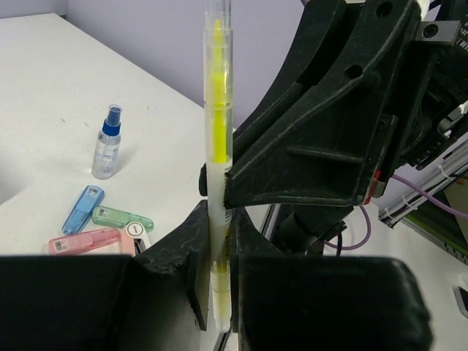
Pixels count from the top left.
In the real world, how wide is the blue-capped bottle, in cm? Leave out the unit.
3.0
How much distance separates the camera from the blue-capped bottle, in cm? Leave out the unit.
40.4
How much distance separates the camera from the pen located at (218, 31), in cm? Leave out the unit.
8.6
